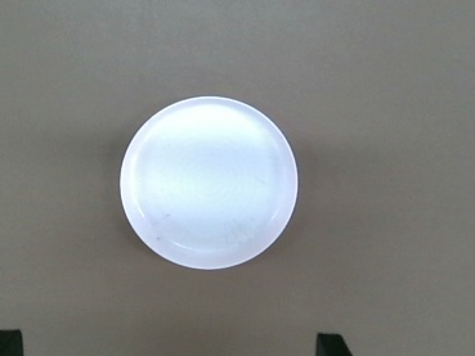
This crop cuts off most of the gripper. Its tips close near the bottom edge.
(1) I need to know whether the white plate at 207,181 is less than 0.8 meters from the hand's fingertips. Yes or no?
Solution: Yes.
